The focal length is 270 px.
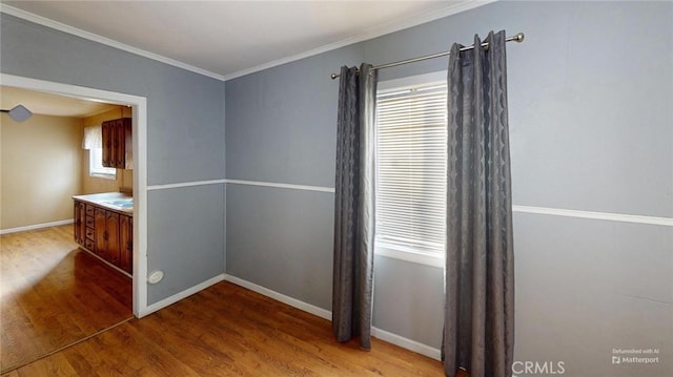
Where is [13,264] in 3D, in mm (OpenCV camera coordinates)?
(-4271, 1000, 3619)

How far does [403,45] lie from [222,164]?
2.32 m

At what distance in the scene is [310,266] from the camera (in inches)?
102

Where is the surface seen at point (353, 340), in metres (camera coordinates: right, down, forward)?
(0.14, 1.23, 2.21)

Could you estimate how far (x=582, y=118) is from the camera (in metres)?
1.47

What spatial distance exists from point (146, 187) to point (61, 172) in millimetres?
4931

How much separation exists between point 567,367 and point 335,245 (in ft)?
5.18

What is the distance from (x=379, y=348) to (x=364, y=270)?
0.63 meters

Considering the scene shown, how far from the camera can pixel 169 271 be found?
2.77 metres

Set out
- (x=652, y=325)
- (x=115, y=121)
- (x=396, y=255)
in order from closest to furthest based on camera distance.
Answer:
(x=652, y=325)
(x=396, y=255)
(x=115, y=121)

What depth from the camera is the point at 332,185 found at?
241 centimetres

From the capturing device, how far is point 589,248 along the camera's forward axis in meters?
1.48

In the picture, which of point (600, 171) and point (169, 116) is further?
point (169, 116)

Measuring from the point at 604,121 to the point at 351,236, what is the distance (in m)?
1.62

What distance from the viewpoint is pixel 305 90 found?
253cm

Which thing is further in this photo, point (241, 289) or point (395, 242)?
point (241, 289)

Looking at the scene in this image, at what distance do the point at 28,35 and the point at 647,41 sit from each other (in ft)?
11.9

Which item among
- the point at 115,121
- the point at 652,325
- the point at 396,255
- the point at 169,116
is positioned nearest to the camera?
the point at 652,325

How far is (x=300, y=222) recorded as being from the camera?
2643mm

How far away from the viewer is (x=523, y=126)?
162 cm

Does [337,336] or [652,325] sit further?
[337,336]

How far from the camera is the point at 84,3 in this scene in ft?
5.65

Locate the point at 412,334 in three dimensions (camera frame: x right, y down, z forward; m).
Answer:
(0.57, 1.10, 2.07)
